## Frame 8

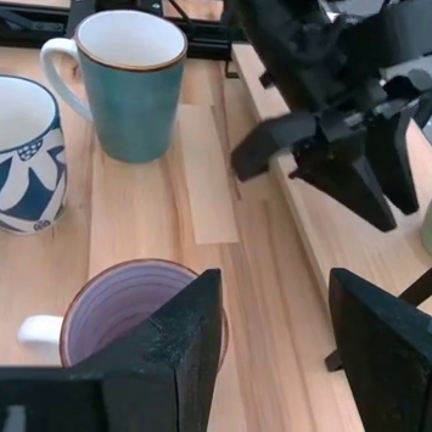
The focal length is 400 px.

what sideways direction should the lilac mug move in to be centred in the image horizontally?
Right.
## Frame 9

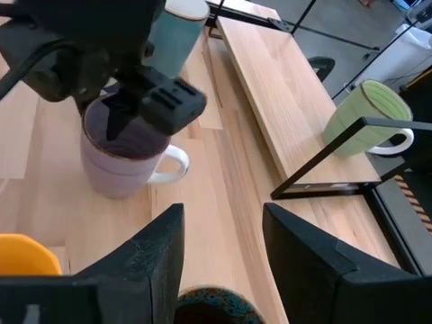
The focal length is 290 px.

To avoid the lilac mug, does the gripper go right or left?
Right.
